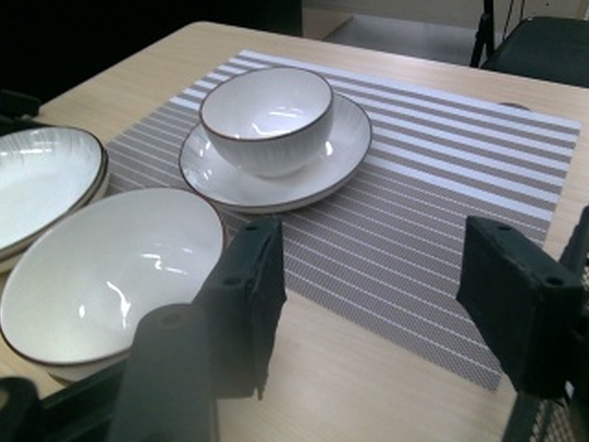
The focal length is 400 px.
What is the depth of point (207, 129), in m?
0.322
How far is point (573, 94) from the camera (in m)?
0.435
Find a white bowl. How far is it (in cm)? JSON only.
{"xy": [265, 111], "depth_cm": 38.4}
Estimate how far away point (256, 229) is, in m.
0.093
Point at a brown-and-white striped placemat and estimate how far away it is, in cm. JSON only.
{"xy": [470, 157], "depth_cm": 38.0}
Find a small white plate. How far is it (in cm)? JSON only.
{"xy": [242, 192], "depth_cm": 36.4}
